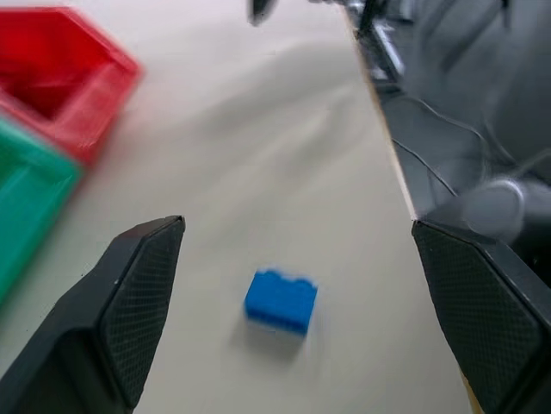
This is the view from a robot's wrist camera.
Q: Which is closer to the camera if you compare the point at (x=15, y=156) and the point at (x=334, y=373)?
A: point at (x=334, y=373)
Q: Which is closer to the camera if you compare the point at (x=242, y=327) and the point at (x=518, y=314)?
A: point at (x=518, y=314)
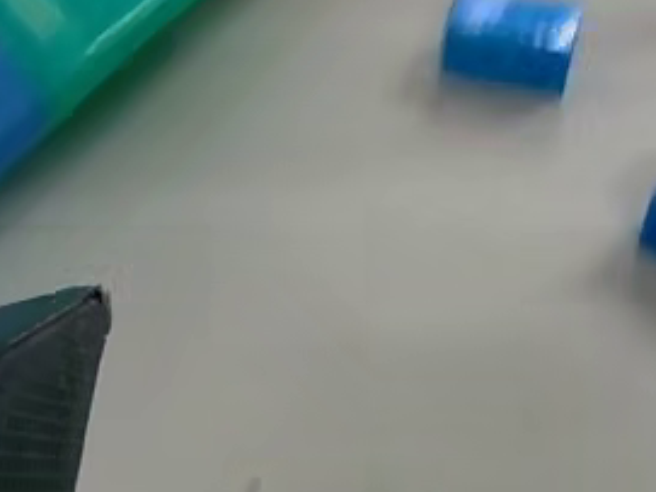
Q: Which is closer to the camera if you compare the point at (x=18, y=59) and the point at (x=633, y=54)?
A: point at (x=18, y=59)
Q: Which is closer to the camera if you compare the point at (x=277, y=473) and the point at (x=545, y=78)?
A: point at (x=277, y=473)
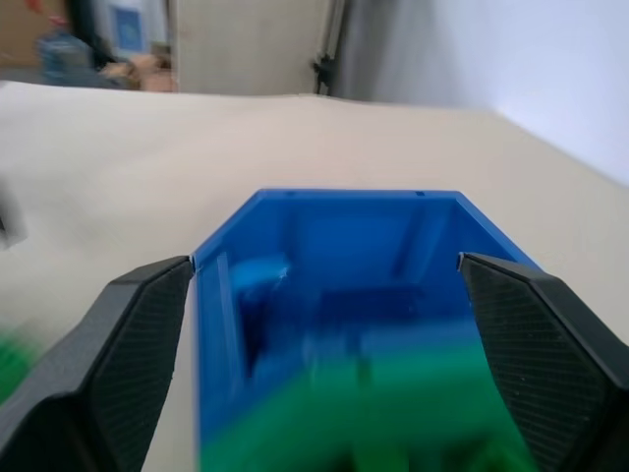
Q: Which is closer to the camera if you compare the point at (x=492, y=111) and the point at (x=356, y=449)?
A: point at (x=356, y=449)
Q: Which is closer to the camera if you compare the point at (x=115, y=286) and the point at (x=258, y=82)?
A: point at (x=115, y=286)
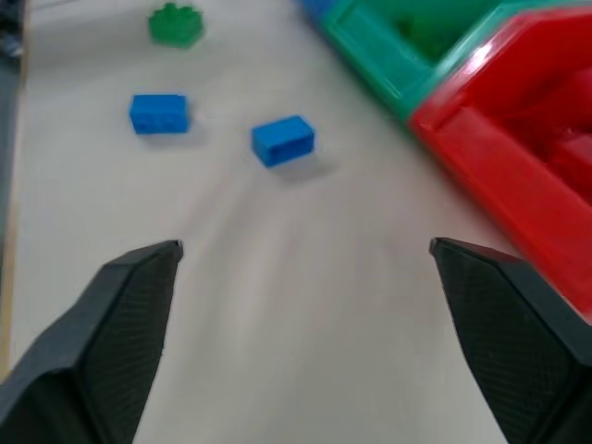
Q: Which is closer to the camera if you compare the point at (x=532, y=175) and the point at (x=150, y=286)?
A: point at (x=150, y=286)
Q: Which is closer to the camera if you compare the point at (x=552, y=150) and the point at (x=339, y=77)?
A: point at (x=552, y=150)
